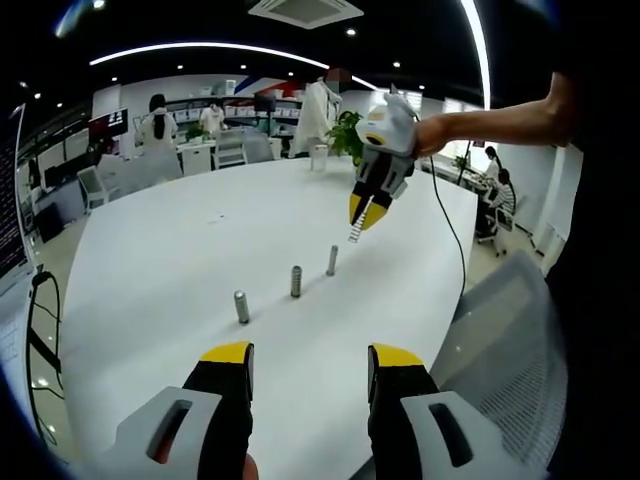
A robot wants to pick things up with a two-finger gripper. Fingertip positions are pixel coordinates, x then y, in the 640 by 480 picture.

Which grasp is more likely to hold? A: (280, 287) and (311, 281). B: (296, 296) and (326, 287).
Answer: A

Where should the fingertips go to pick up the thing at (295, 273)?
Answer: [[286, 283], [306, 284]]

